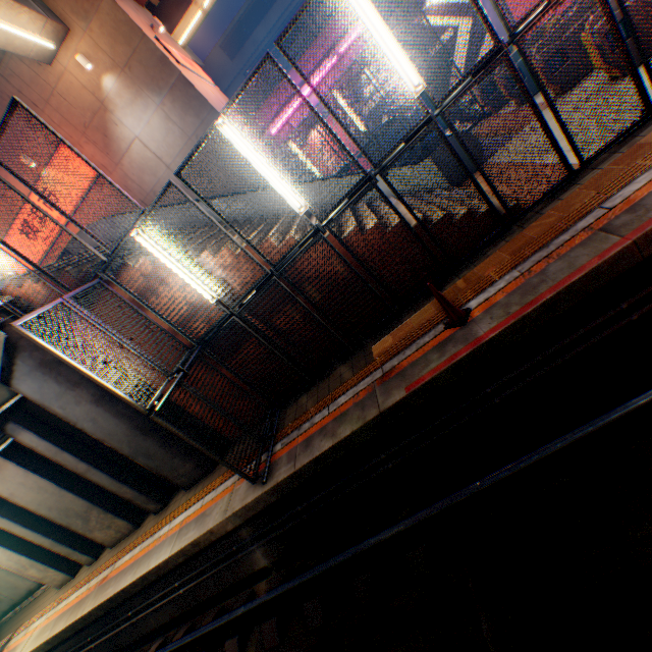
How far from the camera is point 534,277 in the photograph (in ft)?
15.8

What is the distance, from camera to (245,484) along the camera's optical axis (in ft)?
22.7

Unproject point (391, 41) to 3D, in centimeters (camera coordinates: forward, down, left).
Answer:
(479, -419, -97)

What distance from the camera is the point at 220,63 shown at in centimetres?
3180

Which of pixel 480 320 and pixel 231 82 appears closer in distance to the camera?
pixel 480 320

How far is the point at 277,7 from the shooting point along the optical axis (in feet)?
98.1

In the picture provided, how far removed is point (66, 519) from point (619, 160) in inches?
613

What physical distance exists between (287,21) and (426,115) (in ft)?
120

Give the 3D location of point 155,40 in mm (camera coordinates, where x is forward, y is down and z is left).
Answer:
(12195, -10690, 6383)

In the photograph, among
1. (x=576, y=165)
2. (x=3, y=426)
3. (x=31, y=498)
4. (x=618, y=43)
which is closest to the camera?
(x=618, y=43)

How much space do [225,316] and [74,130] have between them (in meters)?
12.3

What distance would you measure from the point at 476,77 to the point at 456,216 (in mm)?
2145

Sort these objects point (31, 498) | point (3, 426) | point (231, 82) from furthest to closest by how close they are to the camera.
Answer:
1. point (231, 82)
2. point (31, 498)
3. point (3, 426)

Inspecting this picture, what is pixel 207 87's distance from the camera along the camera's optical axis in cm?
1470

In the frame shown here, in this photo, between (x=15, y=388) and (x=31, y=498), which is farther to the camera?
(x=31, y=498)

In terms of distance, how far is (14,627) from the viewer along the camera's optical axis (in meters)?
12.2

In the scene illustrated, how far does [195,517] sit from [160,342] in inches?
163

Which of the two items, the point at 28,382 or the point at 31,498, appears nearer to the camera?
the point at 28,382

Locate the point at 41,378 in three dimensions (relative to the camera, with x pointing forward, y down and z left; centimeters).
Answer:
(732, 118, 639)

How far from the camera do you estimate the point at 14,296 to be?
22.2 ft

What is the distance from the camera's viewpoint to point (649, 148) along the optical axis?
193 inches

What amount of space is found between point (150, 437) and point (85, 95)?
519 inches

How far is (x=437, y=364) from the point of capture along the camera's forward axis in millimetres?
5078
